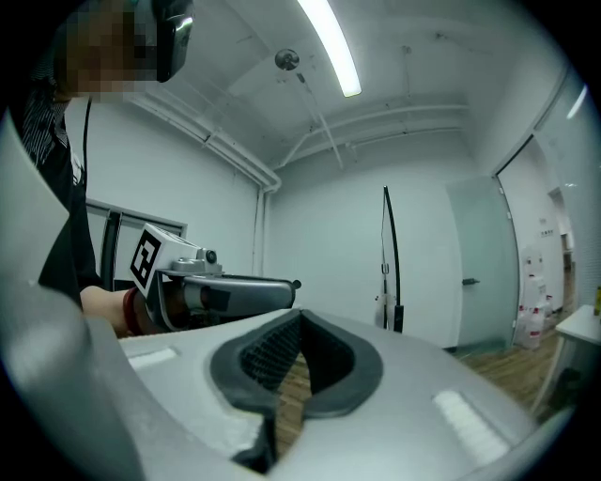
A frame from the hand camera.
Operator: distance camera the spot at (246, 229)
[a] 222cm [b] 438cm
Robot: [a]
Operator: Work out how far the spot at (408, 189) is from the camera's viewpoint.
[a] 171cm [b] 548cm [c] 306cm [d] 981cm
Robot: [a]
Operator: Please tell me the depth of the spot at (303, 268) as seen from the camera.
[a] 522cm [b] 230cm [c] 152cm [d] 346cm
Robot: [b]
